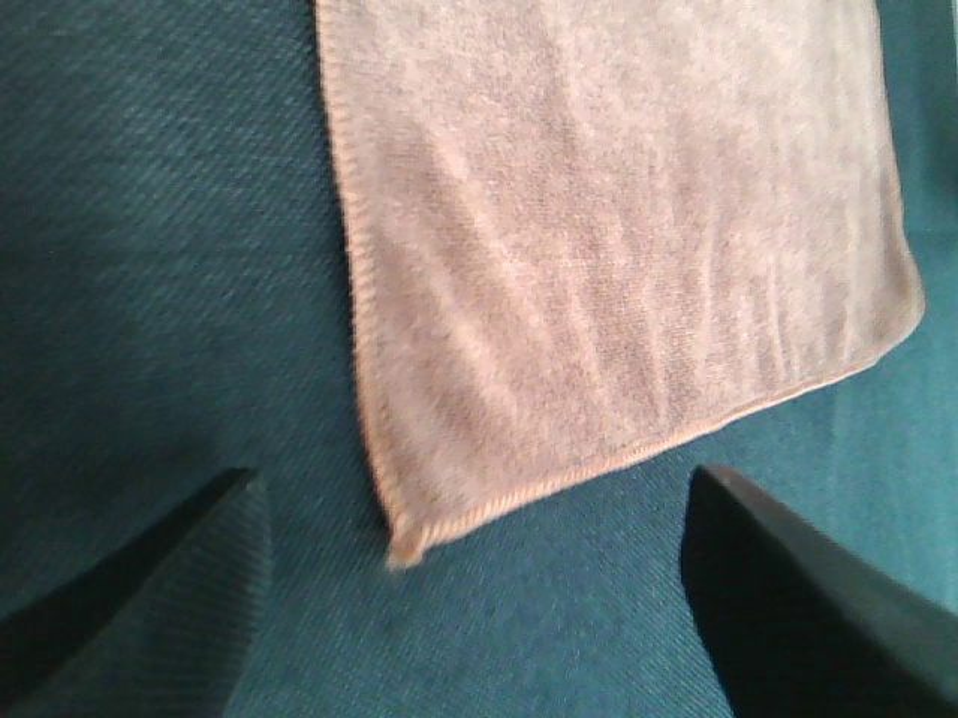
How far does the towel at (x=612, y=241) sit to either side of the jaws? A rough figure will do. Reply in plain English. The horizontal offset in the image from the tool tip to the towel at (x=612, y=241) is 4 cm right.
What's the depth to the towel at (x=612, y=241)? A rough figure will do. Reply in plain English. The scene depth at the towel at (x=612, y=241) is 23 cm.
